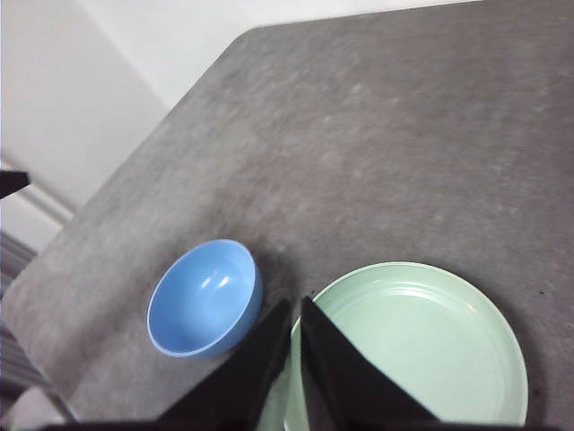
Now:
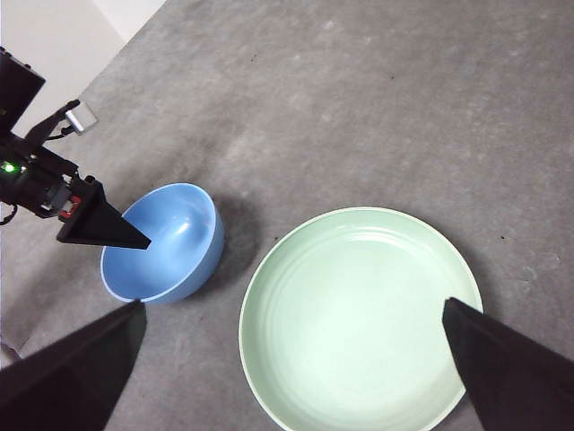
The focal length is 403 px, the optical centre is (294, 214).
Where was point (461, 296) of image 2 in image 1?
[502, 353]
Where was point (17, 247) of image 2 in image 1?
[68, 301]
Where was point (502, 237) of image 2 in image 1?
[541, 292]
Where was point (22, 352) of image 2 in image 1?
[71, 402]
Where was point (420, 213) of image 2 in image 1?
[455, 267]
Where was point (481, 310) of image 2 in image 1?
[523, 368]
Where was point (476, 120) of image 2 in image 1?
[506, 175]
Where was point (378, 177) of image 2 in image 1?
[411, 231]
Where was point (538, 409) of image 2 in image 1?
on the gripper
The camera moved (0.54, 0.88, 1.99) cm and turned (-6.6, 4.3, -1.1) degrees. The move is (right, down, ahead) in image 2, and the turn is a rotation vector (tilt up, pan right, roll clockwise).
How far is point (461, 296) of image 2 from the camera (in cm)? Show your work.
Match in image 1: (502, 353)
Lens distortion: small
Corrected for the turn = (502, 353) rotated by (6.6, -4.3, 1.1) degrees = (457, 302)
Disparity in y = 302 - 296 = 6 px, too small to triangulate
Depth: about 31.3 cm
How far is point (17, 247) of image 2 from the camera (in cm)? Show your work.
Match in image 1: (68, 301)
Lens distortion: small
Corrected for the turn = (68, 301) rotated by (6.6, -4.3, 1.1) degrees = (30, 252)
Disparity in x = 30 - 17 = 13 px
Pixels from centre = 30 - 294 = -264 px
Depth = (focal length * move right - pixels from centre * move ahead) / disparity = (403 * 0.54 - (-264) * 1.99) / 13 = (217.62 - (-525.36)) / 13 = 742.98 / 13 = 57.2 cm
